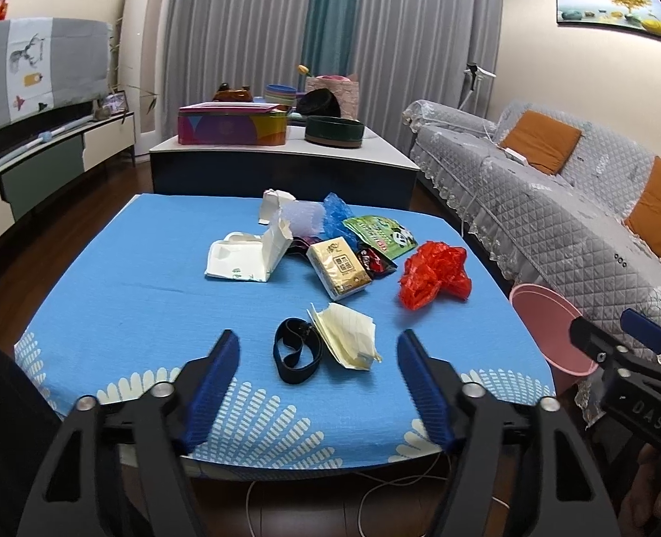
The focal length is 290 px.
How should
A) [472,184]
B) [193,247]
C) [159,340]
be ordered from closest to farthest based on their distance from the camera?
[159,340] < [193,247] < [472,184]

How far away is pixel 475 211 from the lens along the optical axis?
1.112m

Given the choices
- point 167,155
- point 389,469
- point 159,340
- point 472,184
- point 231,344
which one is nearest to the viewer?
point 231,344

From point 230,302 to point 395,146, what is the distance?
93.23 inches

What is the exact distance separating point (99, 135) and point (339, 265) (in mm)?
1655

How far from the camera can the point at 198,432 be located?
6.7 cm

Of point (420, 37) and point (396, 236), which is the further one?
point (420, 37)

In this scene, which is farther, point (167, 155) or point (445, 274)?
point (167, 155)

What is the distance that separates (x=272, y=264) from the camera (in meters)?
0.351

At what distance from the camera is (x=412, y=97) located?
80.18 inches

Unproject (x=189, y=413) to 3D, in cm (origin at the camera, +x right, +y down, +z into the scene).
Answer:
(-3.9, 4.1, 6.6)

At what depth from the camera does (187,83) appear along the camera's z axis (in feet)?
5.754

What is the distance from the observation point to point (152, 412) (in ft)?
0.199

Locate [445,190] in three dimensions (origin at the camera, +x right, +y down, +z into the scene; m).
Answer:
(0.608, -0.406, 1.369)

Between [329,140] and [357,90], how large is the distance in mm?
555

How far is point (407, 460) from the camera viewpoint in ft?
0.727

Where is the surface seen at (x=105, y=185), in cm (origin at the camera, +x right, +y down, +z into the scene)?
(-142.7, -51.7, 133.6)

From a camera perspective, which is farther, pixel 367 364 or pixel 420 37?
pixel 420 37

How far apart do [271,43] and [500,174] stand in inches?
76.45

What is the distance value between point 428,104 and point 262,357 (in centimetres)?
197.3

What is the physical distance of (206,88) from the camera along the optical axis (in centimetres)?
182.9

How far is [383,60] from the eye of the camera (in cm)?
183.3

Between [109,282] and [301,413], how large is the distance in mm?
298
